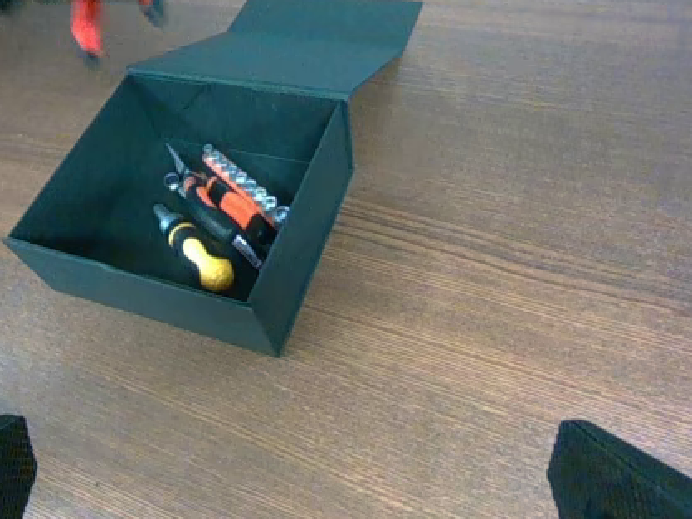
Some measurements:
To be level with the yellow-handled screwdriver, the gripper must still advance 11.2 in.
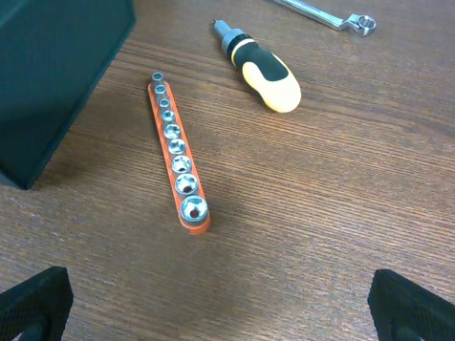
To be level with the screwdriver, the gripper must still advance 6.2 in.
